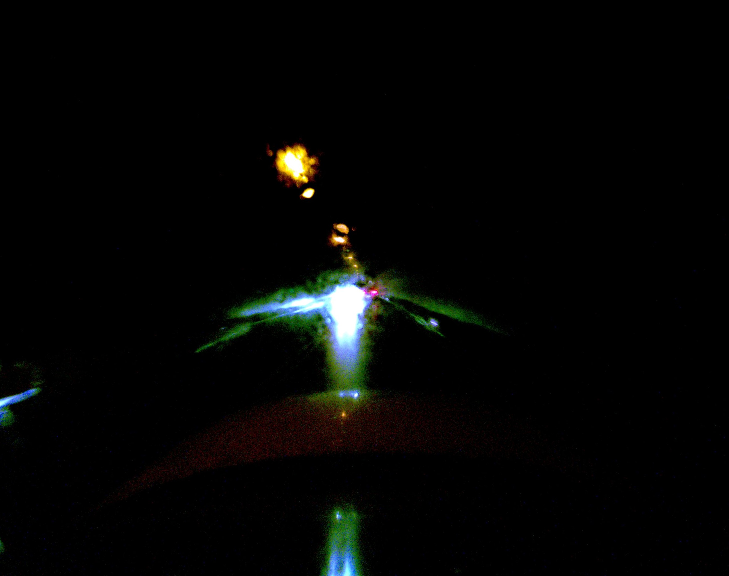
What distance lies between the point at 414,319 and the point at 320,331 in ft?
15.5

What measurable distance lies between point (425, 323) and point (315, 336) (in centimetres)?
401

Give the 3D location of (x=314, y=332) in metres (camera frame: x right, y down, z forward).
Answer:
(-1.83, 1.48, 8.97)

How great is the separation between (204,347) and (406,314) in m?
11.8

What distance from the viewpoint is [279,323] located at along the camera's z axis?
252 inches

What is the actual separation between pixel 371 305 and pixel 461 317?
63.8ft

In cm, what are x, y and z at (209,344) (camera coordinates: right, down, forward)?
(-241, 87, 411)

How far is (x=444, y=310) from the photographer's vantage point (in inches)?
508

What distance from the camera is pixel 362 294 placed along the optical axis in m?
29.7

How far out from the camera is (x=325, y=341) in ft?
27.4

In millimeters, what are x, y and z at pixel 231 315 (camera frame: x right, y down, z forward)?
(-2279, 479, 4504)

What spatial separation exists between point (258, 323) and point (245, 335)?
0.70 m

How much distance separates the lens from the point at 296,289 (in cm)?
2475

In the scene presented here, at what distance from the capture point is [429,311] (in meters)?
14.7

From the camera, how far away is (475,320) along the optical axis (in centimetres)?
906

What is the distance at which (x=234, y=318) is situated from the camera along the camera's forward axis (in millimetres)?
4555

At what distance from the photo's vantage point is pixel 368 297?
29.7 metres

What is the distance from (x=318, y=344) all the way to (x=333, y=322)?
15.4 ft
